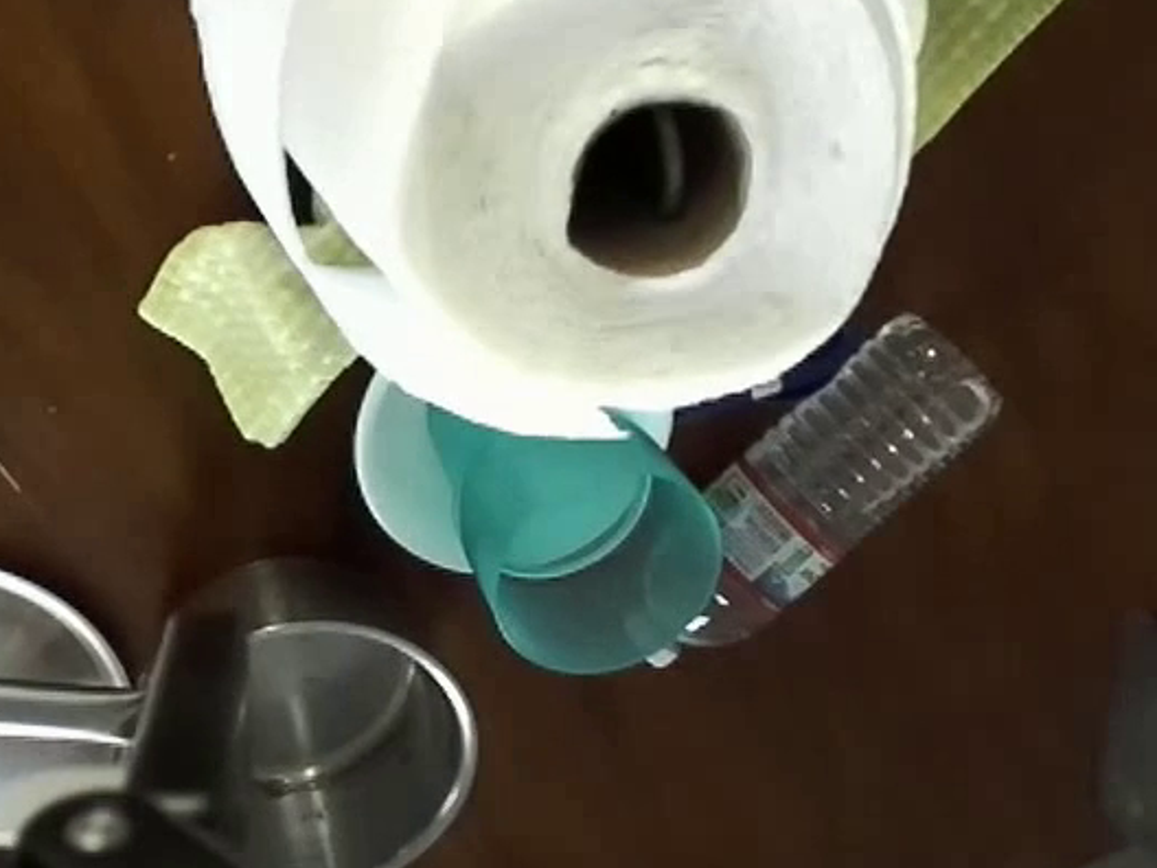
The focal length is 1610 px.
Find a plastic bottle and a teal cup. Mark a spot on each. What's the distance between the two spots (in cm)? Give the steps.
Plastic bottle: at (833, 474), depth ≈ 71.3 cm
Teal cup: at (590, 570), depth ≈ 61.7 cm
Difference in the image plane ≈ 12.6 cm
Depth difference = 71.3 − 61.7 = 9.6 cm
Distance = √(difference in the image plane² + depth difference²) = √(12.6² + 9.6²) = 15.8 cm
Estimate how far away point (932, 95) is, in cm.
64.9
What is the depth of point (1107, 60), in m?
0.688
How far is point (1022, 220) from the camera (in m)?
0.720
